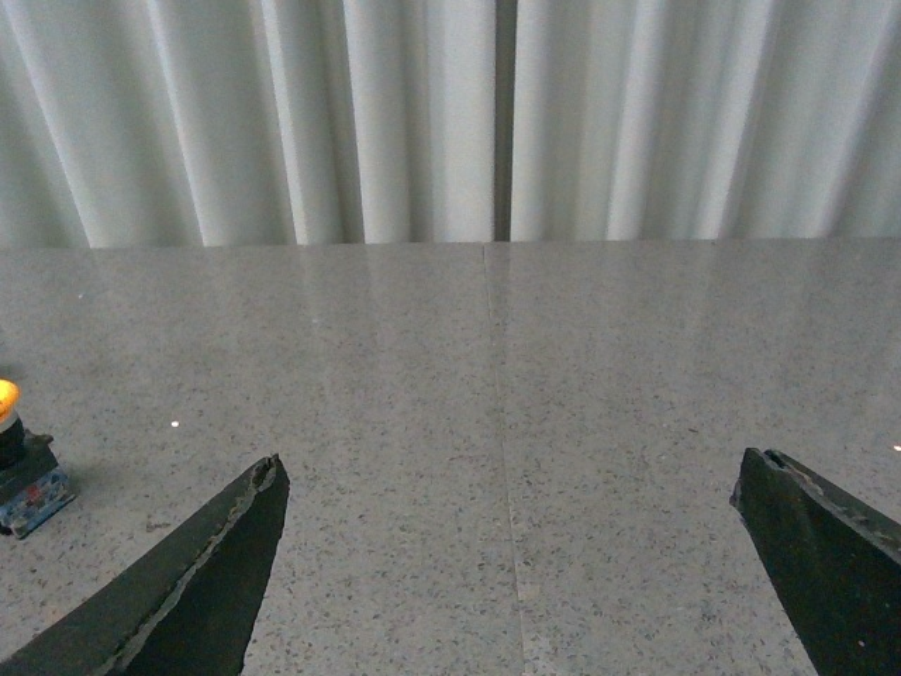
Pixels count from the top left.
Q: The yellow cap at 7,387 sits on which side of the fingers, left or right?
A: left
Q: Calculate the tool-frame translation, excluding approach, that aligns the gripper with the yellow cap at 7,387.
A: left by 23.1 cm and down by 8.9 cm
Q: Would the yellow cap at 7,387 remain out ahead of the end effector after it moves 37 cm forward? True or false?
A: false
